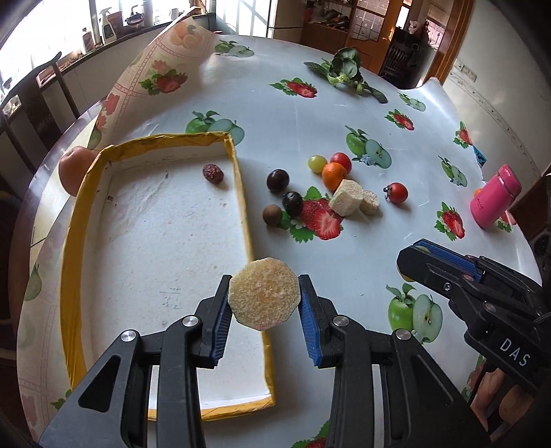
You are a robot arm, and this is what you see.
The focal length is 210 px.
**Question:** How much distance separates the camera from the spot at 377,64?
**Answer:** 153.4 cm

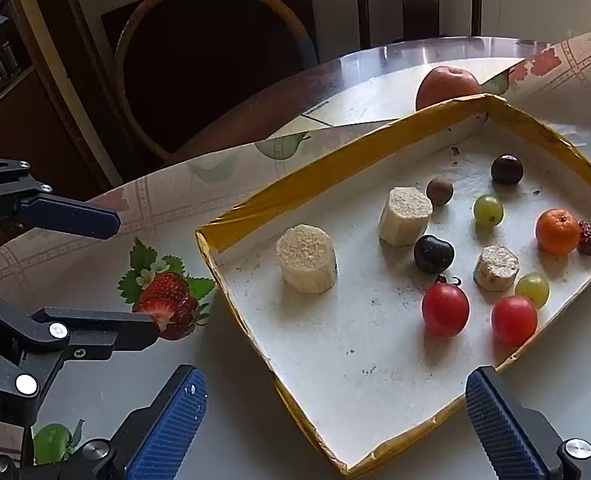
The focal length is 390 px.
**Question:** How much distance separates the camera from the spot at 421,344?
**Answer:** 22.5 cm

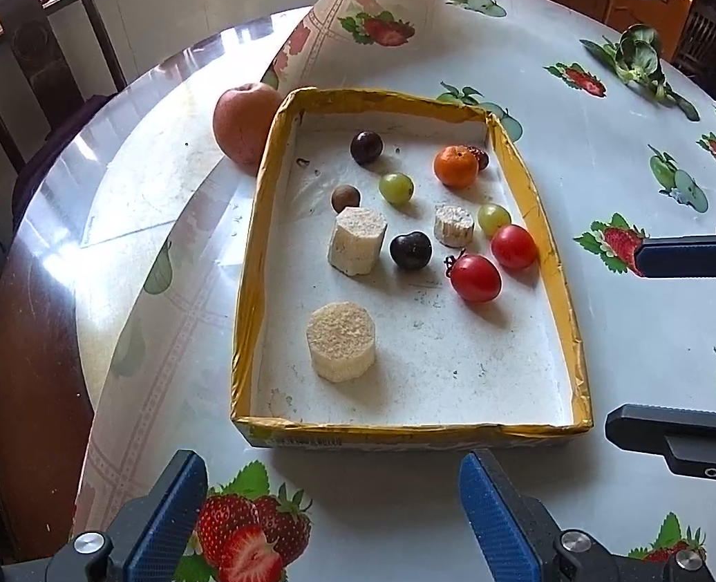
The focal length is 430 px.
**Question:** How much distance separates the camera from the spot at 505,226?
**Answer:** 28.5 cm

